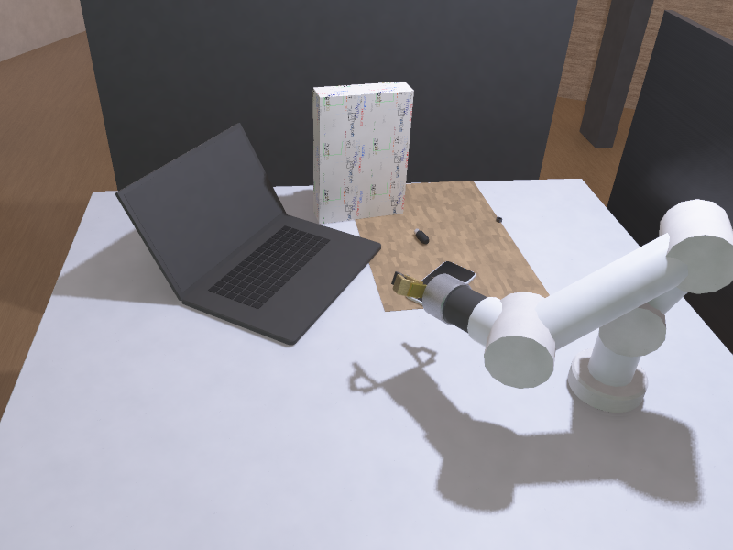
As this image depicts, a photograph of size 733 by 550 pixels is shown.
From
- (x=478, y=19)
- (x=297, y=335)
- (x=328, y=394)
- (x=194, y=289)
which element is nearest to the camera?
(x=328, y=394)

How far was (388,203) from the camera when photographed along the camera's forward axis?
4.813 ft

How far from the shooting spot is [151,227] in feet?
3.803

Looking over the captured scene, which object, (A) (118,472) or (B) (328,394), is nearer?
(A) (118,472)

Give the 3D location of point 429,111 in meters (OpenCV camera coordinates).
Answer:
(0.171, -0.446, 1.800)

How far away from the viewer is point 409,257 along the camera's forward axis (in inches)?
53.23

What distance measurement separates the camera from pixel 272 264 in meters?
1.289

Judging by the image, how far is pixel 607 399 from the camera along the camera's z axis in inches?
39.75

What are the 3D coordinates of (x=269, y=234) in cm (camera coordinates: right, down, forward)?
(-20.2, -8.5, 137.8)

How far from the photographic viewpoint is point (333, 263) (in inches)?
51.20

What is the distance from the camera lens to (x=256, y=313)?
1.164 metres

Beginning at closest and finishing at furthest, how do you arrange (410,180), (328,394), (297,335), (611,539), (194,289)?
(611,539) < (328,394) < (297,335) < (194,289) < (410,180)

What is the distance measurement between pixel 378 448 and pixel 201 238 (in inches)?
21.46

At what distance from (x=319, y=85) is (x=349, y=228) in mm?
490

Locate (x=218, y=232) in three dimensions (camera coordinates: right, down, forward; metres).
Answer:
(-0.287, -0.083, 1.281)

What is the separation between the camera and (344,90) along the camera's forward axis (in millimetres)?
1311

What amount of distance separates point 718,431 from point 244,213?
36.63 inches

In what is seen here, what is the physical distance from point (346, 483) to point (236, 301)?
42.9 centimetres

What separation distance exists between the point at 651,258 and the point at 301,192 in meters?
0.887

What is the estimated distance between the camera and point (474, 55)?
172.6 cm

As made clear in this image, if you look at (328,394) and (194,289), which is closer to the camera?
(328,394)

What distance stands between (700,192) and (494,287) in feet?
1.626
